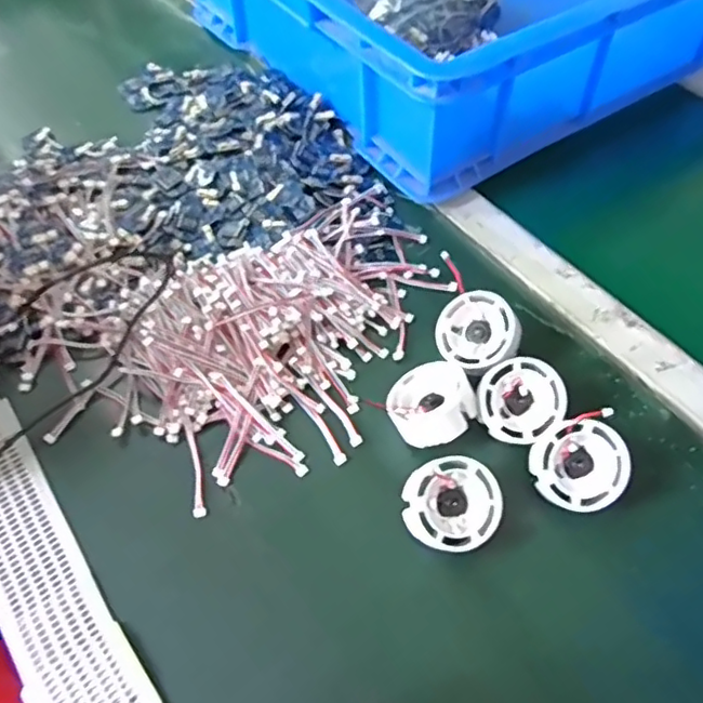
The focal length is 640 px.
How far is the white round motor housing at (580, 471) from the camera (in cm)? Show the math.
Edge pixels: (528, 465), (632, 465)
Physical span ≈ 6.4 cm
Span in pixels = 632 − 528 = 104 px
Depth = focal length × physical span ÷ span in pixels = 640 × 6.4 ÷ 104 = 39.4 cm
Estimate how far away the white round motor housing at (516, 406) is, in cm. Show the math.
Edge pixels: (476, 401), (568, 401)
Physical span ≈ 5.9 cm
Span in pixels = 568 − 476 = 92 px
Depth = focal length × physical span ÷ span in pixels = 640 × 5.9 ÷ 92 = 41.0 cm
